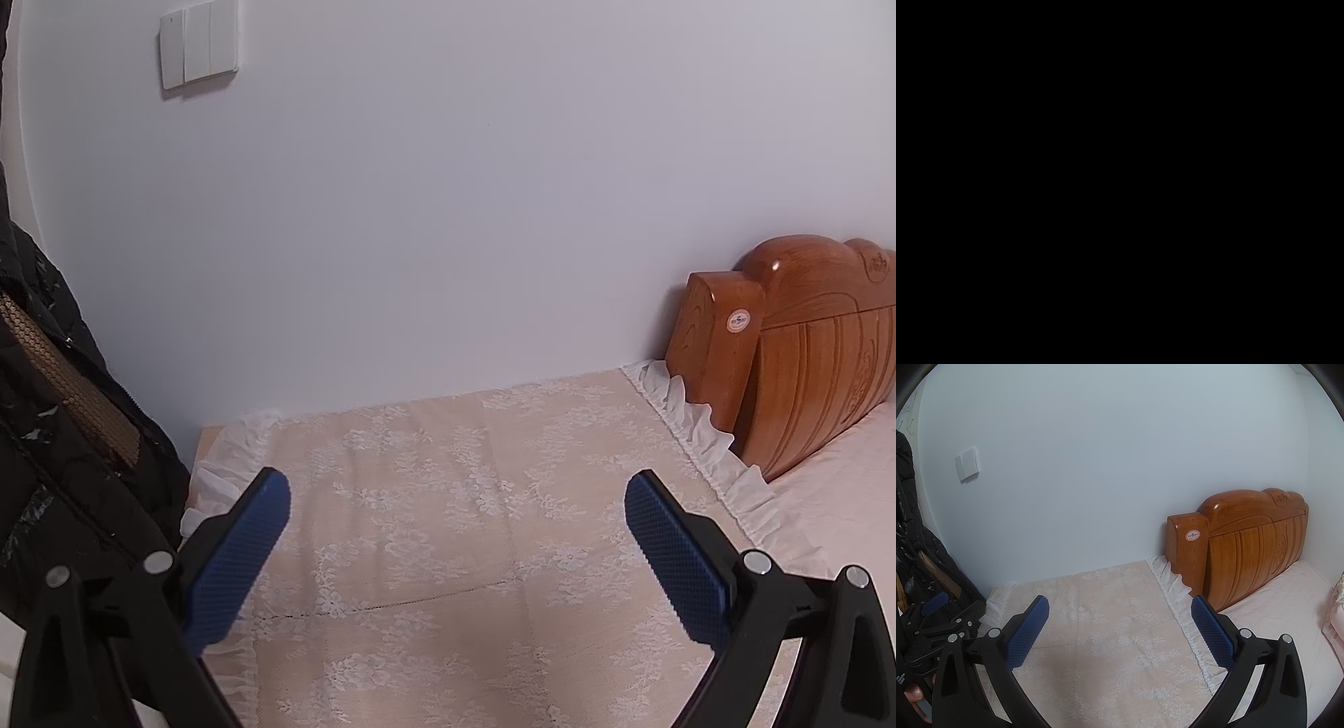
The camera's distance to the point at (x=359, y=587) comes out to 0.368 m.
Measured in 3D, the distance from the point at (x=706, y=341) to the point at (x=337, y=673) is 0.624 m.
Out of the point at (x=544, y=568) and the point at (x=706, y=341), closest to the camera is the point at (x=544, y=568).
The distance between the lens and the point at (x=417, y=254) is 0.471 m.
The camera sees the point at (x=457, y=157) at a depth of 0.411 m.
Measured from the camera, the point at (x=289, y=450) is 0.514 m away.
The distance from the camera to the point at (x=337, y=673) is 0.289 m.
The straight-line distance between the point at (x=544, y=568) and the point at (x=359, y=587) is 0.189 m.
